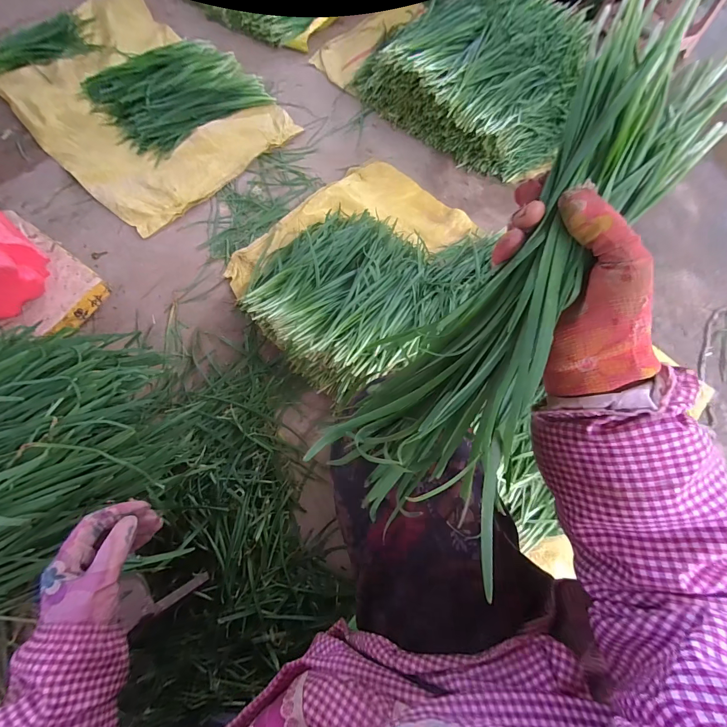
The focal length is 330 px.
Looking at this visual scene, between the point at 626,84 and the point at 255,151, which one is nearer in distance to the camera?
the point at 626,84

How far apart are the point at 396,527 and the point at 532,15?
4.258ft

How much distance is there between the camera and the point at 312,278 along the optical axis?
671 mm

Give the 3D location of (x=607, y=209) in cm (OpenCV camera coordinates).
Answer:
(14.7, -9.3, 20.2)

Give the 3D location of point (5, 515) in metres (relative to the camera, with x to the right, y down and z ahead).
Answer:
(-0.389, 0.165, 0.364)

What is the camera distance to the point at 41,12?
109.3cm

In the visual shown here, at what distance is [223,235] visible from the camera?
835 mm

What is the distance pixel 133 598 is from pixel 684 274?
126.7 cm

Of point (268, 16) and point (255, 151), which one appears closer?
point (255, 151)

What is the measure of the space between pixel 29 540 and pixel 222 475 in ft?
0.850

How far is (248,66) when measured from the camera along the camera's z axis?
1057 mm

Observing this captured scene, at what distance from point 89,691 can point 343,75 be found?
1.432 metres

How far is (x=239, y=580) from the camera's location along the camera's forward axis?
0.538 meters

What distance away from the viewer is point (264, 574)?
55.3 cm

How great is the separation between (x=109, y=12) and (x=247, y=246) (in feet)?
3.416

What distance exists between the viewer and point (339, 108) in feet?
3.367

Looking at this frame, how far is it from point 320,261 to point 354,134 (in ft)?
1.835

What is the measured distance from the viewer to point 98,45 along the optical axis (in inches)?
41.46

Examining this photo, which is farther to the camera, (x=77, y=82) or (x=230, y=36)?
(x=230, y=36)

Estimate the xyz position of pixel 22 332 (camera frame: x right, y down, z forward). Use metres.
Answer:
(-0.486, -0.044, 0.477)

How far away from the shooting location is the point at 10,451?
14.94 inches

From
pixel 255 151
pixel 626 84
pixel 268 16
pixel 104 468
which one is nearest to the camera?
pixel 626 84

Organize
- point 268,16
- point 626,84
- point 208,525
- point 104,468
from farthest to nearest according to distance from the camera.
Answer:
1. point 268,16
2. point 208,525
3. point 104,468
4. point 626,84
